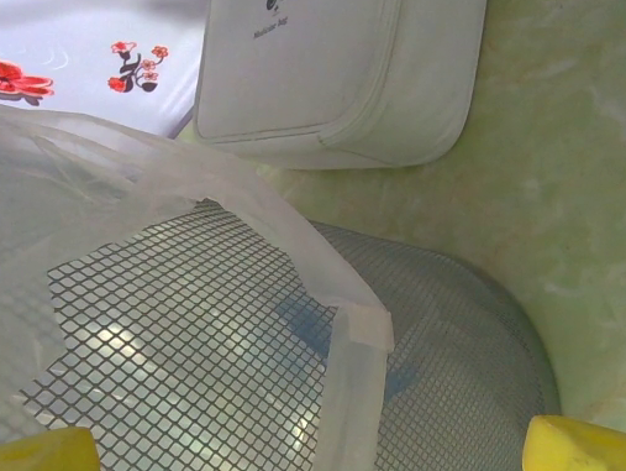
the bin at [446, 330] depth:
9.0 in
3D dist the surface at [148, 270] to the bin at [446, 330]:
5.8 in
lens-to-surface at [148, 270] distance:
5.3 in
camera-to-surface at [551, 364] distance:
10.7 in
lens-to-surface at [290, 434] distance:
5.2 in
the surface at [398, 262] depth from viewpoint:
9.8 in
